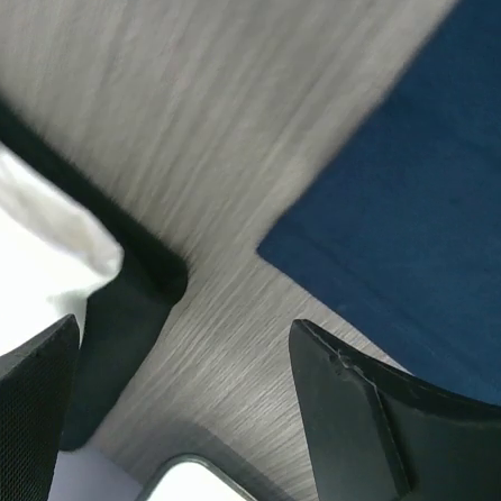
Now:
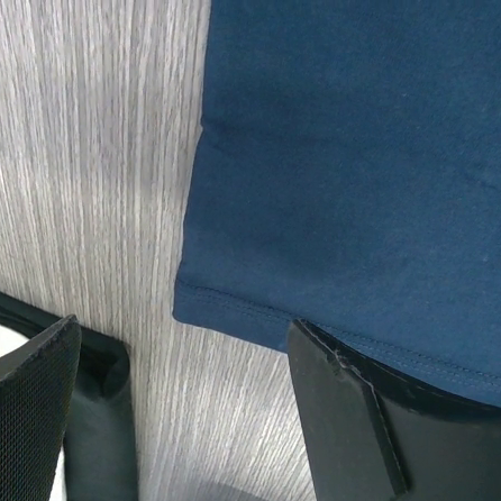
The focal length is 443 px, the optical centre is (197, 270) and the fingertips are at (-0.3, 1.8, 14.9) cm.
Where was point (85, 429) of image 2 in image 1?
[122, 329]
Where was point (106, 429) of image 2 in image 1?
[142, 334]
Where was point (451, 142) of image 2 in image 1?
out of view
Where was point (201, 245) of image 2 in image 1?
[328, 197]
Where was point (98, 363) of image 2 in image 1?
[161, 272]
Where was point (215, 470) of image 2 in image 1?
[200, 409]
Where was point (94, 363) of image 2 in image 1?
[158, 271]
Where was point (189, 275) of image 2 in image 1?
[293, 221]
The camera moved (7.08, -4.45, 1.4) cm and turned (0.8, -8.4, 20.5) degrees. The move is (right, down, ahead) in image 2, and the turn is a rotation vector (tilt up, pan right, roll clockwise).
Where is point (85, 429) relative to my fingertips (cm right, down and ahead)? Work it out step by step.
In image 1: (122, 329)
Lens distortion: small
Without the rotation = (122, 329) rotated by (-0.8, 8.4, -20.5) degrees = (212, 345)
Disparity in x = 212 − 85 = 127 px
Pixels from centre = 212 − 197 = 15 px
Depth = (focal length × move right − pixels from centre × move ahead) / disparity = (443 × 7.08 − 15 × 1.4) / 127 = (3136.44 − 21) / 127 = 3115.44 / 127 = 24.5 cm
Right of the camera = (x − centre x) × depth / focal length = (85 − 197) × 24.5 / 443 = -6.2 cm
Down from the camera = (y − centre y) × depth / focal length = (429 − 270) × 24.5 / 443 = 8.8 cm
From the fingertips = (right, down, depth) − fingertips = (-6.2, 8.8, 24.5) − (-0.3, 1.8, 14.9) = (-5.9, 7.0, 9.6) cm
Is that point where the fingertips would close? no
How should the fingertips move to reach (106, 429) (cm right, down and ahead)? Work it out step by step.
In image 1: (142, 334)
Lens distortion: small
Without the rotation = (142, 334) rotated by (-0.8, 8.4, -20.5) degrees = (233, 344)
Disparity in x = 233 − 106 = 127 px
Pixels from centre = 233 − 197 = 36 px
Depth = (focal length × move right − pixels from centre × move ahead) / disparity = (443 × 7.08 − 36 × 1.4) / 127 = (3136.44 − 50.4) / 127 = 3086.04 / 127 = 24.3 cm
Right of the camera = (x − centre x) × depth / focal length = (106 − 197) × 24.3 / 443 = -5.0 cm
Down from the camera = (y − centre y) × depth / focal length = (429 − 270) × 24.3 / 443 = 8.7 cm
From the fingertips = (right, down, depth) − fingertips = (-5.0, 8.7, 24.3) − (-0.3, 1.8, 14.9) = (-4.7, 6.9, 9.4) cm
Is that point where the fingertips would close? no
